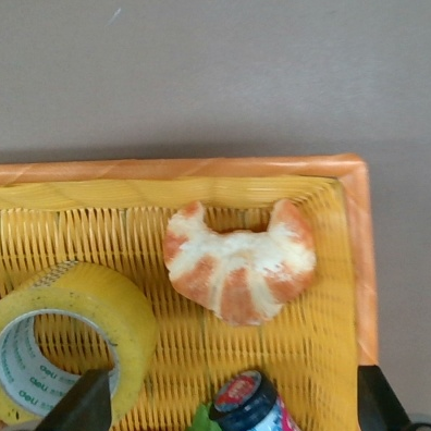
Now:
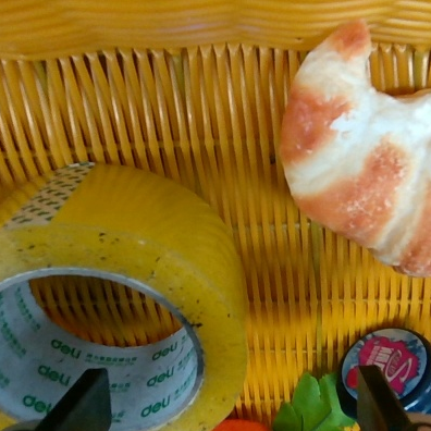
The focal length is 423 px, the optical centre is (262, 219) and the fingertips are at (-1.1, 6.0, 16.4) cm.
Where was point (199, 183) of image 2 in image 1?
[133, 274]
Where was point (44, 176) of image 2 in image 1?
[50, 267]
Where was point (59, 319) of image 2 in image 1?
[47, 354]
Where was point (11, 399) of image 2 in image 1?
[13, 390]
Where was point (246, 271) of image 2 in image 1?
[160, 327]
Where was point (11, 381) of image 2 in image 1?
[14, 380]
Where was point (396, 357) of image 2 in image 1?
[245, 385]
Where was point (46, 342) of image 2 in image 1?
[37, 365]
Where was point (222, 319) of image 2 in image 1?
[127, 342]
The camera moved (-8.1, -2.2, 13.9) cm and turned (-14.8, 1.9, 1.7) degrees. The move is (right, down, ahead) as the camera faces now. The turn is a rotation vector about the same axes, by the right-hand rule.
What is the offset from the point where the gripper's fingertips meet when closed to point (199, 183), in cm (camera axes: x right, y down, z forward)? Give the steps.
In image 1: (133, 274)
Lens distortion: small
Corrected for the turn = (133, 274) rotated by (14.8, -1.9, -1.7) degrees = (118, 168)
Shift in x = 118 - 199 = -81 px
Pixels from centre = 118 - 262 = -144 px
Depth = (focal length * move right - pixels from centre * move ahead) / shift = (423 * (-8.1) - (-144) * 13.9) / (-81) = (-3426.3 - (-2001.6)) / (-81) = -1424.7 / (-81) = 17.6 cm
Right of the camera = (x - centre x) * depth / focal length = (199 - 262) * 17.6 / 423 = -2.6 cm
Down from the camera = (y - centre y) * depth / focal length = (183 - 219) * 17.6 / 423 = -1.5 cm
From the fingertips = (right, down, depth) - fingertips = (-2.6, -1.5, 17.6) - (-1.1, 6.0, 16.4) = (-1.5, -7.5, 1.2) cm
Would the fingertips close on that exact spot? no
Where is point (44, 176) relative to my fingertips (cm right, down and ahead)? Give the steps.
In image 1: (50, 267)
Lens distortion: small, but the point shifts too little to triangulate reliably
Depth: about 15.6 cm
Right of the camera = (x - centre x) * depth / focal length = (44 - 262) * 15.6 / 423 = -8.0 cm
Down from the camera = (y - centre y) * depth / focal length = (176 - 219) * 15.6 / 423 = -1.6 cm
From the fingertips = (right, down, depth) - fingertips = (-8.0, -1.6, 15.6) - (-1.1, 6.0, 16.4) = (-6.9, -7.6, -0.8) cm
Would the fingertips close on that exact spot? no
